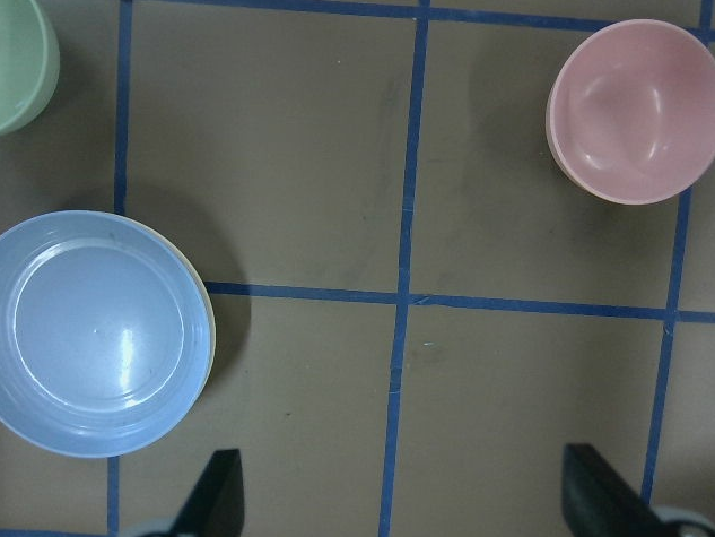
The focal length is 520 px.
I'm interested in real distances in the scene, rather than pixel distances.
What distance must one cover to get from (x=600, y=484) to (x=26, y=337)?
18.72 inches

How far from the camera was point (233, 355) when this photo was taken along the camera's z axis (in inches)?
18.19

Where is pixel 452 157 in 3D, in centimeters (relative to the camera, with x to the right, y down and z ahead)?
(8.1, -9.4, 44.3)

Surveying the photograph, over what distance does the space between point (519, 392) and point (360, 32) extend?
33.8cm

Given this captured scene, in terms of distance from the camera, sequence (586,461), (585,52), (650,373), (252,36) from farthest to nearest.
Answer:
(650,373), (252,36), (585,52), (586,461)

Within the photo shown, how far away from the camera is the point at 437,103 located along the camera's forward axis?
43.8cm

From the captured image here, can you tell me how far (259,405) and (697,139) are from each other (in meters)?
0.422

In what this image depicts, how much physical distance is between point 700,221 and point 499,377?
0.729 ft

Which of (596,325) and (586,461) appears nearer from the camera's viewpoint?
(586,461)

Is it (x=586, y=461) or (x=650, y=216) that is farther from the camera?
(x=650, y=216)

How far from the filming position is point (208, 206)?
1.468 ft

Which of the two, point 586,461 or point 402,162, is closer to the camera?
point 586,461

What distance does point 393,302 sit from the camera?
1.486ft

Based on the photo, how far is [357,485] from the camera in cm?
47.4

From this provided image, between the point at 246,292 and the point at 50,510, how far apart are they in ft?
0.895

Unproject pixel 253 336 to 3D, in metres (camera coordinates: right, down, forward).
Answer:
(-0.091, 0.059, 0.459)

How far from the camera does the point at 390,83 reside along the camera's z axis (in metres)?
0.436

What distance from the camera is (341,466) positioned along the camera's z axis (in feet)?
1.547

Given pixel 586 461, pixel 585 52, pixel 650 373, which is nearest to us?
pixel 586 461

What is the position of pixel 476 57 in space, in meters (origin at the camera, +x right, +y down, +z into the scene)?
(0.099, -0.177, 0.434)

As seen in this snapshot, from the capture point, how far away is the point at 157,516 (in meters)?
0.478

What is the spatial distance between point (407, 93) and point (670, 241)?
0.263 m

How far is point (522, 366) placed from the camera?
460mm
